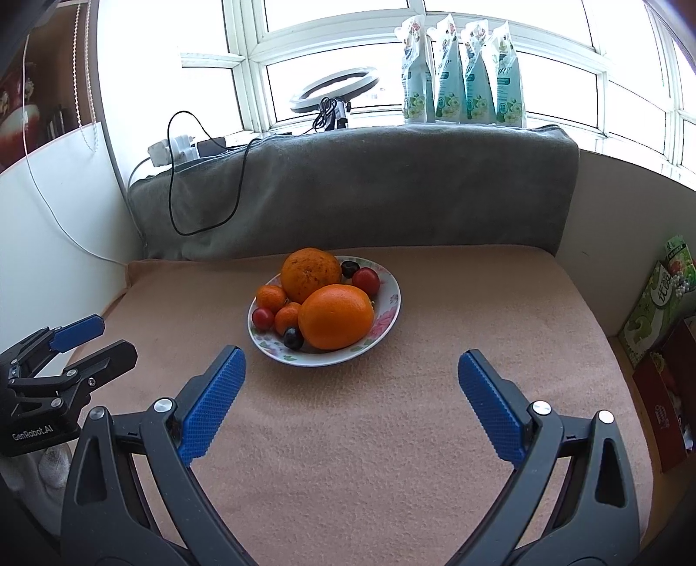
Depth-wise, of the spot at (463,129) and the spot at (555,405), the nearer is the spot at (555,405).
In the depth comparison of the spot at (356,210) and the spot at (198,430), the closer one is the spot at (198,430).
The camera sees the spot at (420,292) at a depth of 330 mm.
